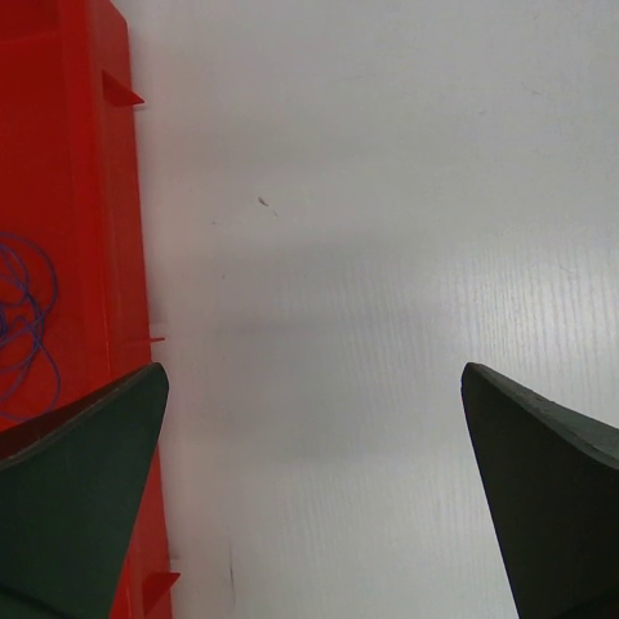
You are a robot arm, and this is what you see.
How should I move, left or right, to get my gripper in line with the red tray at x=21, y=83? The red tray at x=21, y=83? left.
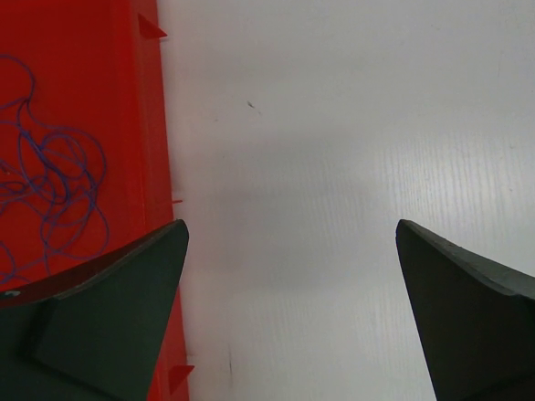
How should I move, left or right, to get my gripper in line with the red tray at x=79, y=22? The red tray at x=79, y=22? left.
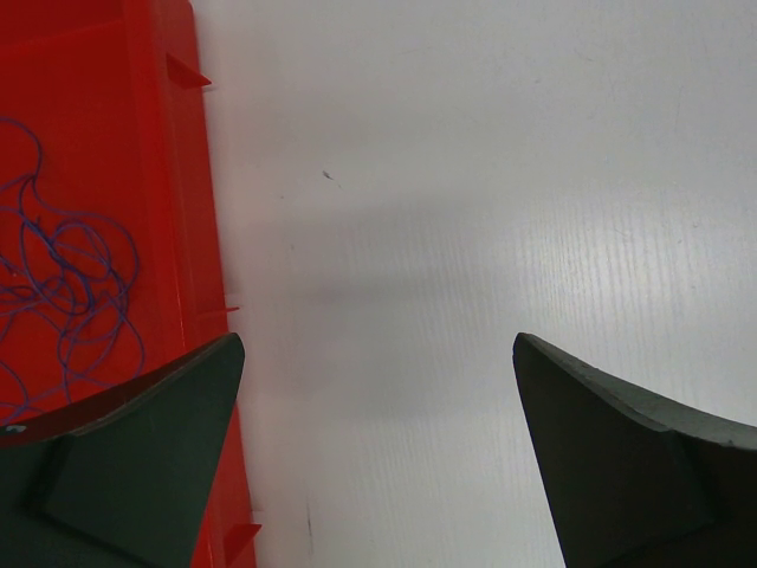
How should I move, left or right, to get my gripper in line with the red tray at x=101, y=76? The red tray at x=101, y=76? left.
